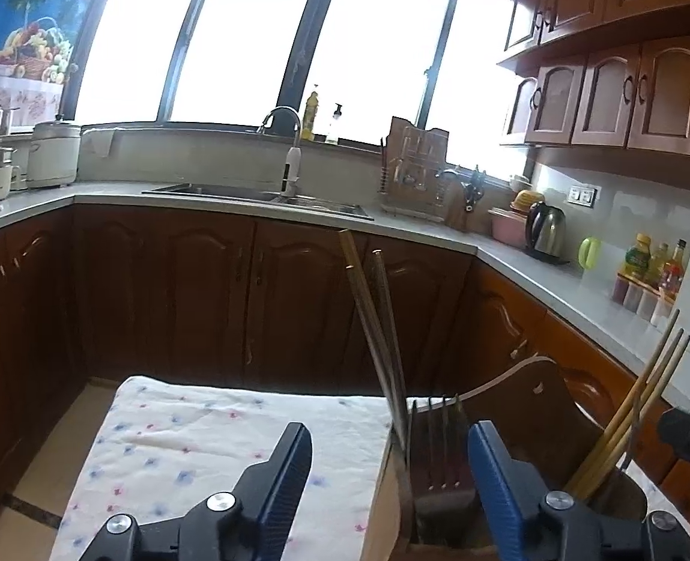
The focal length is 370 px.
the metal fork at column 442, row 459 z-depth: 15.2 cm
point-to-point distance the metal fork at column 442, row 459–the tablecloth at column 193, row 453: 24.8 cm
point column 602, row 261 range from camera: 102.6 cm
closest between point column 492, row 392 and the tablecloth at column 193, row 453: point column 492, row 392
true distance point column 629, row 352 to point column 602, row 261: 69.6 cm
point column 366, row 365 to point column 492, row 392 dist: 116.1 cm
point column 238, row 259 z-depth: 116.4 cm
estimated depth of point column 668, row 212: 96.9 cm
